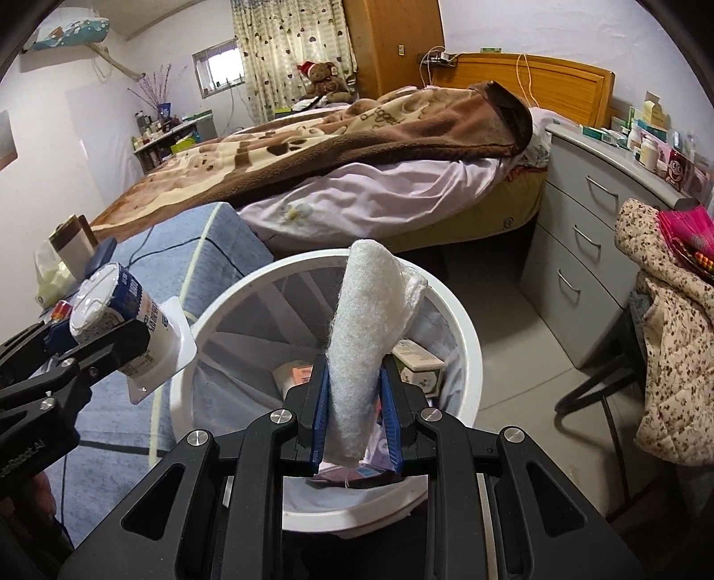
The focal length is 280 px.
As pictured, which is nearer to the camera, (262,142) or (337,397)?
(337,397)

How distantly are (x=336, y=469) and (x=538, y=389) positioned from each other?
658 mm

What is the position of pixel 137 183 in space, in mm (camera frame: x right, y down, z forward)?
(-1103, -581, 1015)

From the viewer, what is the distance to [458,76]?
1190 millimetres

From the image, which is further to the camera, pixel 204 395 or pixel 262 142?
pixel 262 142

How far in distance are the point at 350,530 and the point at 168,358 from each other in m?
0.137

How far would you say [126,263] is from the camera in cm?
36.3

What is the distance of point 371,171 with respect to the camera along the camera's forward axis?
55.6 cm

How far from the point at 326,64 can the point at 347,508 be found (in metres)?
2.776

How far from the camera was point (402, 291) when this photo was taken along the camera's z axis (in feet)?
0.434

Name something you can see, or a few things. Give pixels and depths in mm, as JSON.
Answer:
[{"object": "white trash bin", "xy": [469, 348], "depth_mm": 170}]

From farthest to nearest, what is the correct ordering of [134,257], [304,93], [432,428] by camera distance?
[304,93], [134,257], [432,428]

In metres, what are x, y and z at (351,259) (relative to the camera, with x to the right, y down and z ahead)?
(0.001, -0.016, 0.122)

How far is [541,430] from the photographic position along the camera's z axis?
19.82 inches

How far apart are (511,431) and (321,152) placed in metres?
0.617

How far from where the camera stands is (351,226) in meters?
0.559

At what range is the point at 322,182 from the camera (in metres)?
0.567

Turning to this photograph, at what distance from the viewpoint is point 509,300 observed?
0.807 meters
